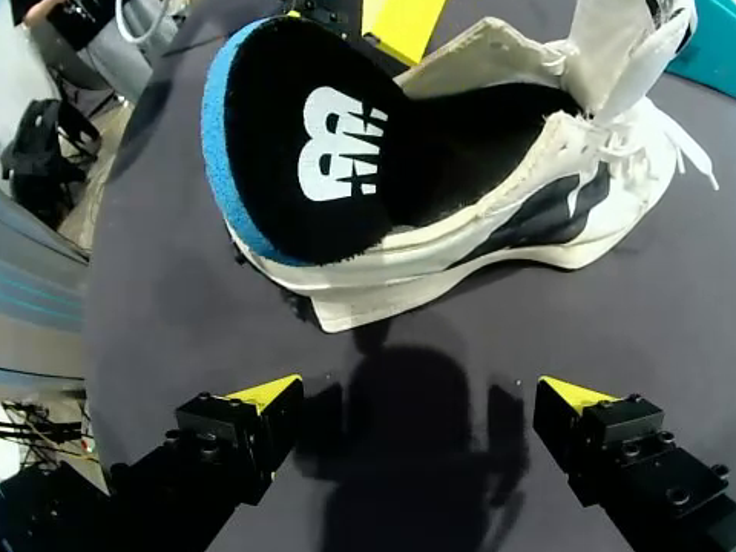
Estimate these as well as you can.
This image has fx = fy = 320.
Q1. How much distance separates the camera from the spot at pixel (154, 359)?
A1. approx. 199 millimetres

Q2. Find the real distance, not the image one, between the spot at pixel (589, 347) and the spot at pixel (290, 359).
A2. approx. 184 millimetres

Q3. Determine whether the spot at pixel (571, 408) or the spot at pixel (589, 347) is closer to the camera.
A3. the spot at pixel (571, 408)

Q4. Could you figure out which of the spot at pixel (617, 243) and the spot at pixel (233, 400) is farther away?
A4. the spot at pixel (617, 243)

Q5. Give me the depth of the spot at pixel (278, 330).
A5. approx. 192 millimetres

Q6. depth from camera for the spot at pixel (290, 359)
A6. approx. 186 millimetres

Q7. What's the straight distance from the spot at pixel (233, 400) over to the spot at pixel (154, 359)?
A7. approx. 172 millimetres

